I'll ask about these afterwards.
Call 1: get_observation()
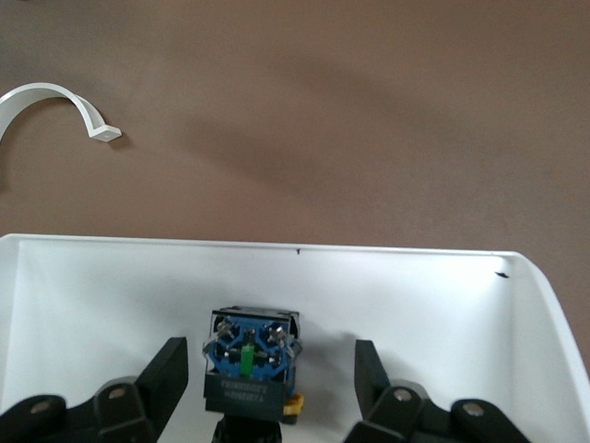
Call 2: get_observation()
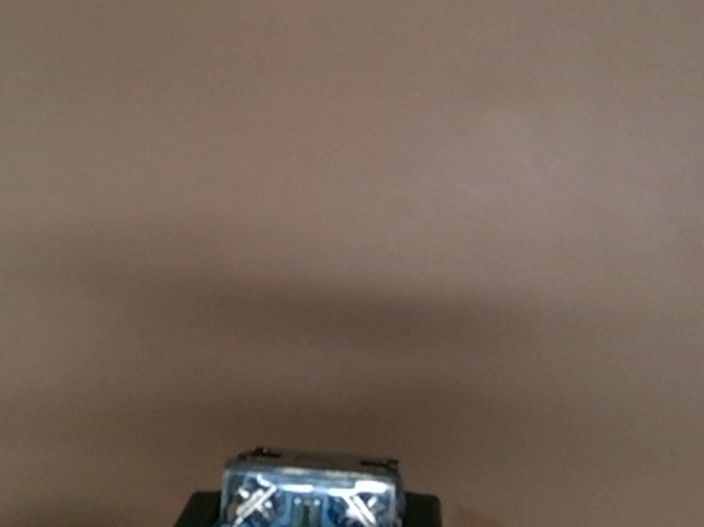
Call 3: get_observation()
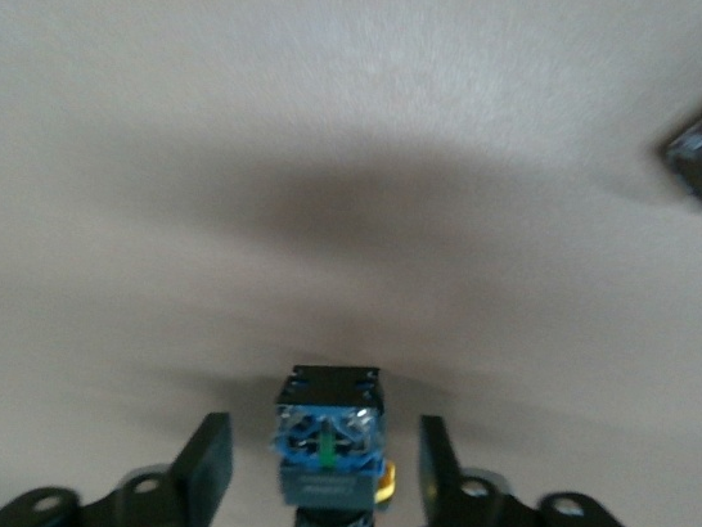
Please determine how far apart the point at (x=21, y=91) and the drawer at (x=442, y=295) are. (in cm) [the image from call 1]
51.1 centimetres
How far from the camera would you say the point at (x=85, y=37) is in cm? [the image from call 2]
46.6 centimetres
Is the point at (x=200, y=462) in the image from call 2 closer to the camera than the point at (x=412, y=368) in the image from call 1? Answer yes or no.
no
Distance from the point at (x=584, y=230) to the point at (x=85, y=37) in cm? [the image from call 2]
32.8 centimetres
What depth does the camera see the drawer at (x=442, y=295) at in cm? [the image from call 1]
16.3 centimetres
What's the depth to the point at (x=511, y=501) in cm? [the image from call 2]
44.3 centimetres
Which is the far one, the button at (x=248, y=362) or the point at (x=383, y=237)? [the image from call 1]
the point at (x=383, y=237)
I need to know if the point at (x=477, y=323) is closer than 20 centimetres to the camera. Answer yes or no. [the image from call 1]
yes
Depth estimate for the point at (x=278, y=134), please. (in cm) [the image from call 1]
39.3 centimetres
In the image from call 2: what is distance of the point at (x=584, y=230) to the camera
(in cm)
42.8 centimetres
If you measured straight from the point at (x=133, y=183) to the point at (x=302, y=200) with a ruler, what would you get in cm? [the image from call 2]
10.8 centimetres
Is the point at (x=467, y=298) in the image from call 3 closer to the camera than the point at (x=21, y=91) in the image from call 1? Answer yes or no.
yes
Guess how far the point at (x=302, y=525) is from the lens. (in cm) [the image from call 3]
17.3 centimetres
